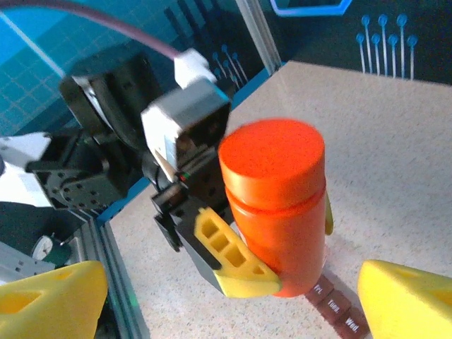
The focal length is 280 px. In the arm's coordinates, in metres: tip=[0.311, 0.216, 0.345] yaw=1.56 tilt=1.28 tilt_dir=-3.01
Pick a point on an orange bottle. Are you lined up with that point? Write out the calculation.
Orange bottle: pixel (272, 159)
Spot straight below the gripper: below the picture
Error right in the picture ~ 0.019 m
Error up in the picture ~ 0.051 m
Picture right, in the arm's axes = (cos(yaw), sin(yaw)) = (cos(1.56), sin(1.56)) = (0.011, 1.000)
Picture up, in the arm's axes = (-sin(yaw), cos(yaw)) = (-1.000, 0.011)
Move = error right * picture right + error up * picture up = 0.019 * (0.011, 1.000) + 0.051 * (-1.000, 0.011) = (-0.051, 0.020) m
Target = tip + move = (0.311, 0.216) + (-0.051, 0.020) = (0.260, 0.236) m
Length of the move = sqrt((-0.051)**2 + 0.020**2) = 0.055 m
Lined up (within 0.02 m)? 0.055 >= 0.02, so no
